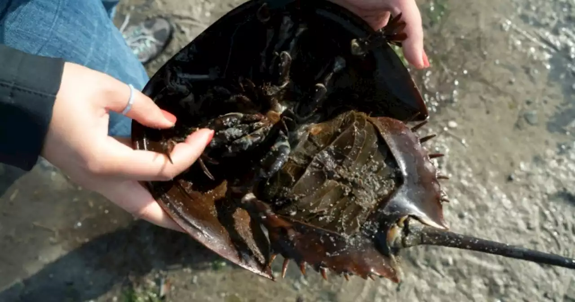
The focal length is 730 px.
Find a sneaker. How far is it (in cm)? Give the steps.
Location: (148, 37)
Endpoints: (126, 41), (172, 32)
Size in the image = sqrt((172 - 126)^2 + (41 - 32)^2) = 47 px
Real size ≈ 7.5 cm
Depth = focal length * real size / size in the image = 730 * 7.5 / 47 = 116.5 cm
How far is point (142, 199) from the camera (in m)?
0.79
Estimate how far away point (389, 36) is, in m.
0.75
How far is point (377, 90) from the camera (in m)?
0.80
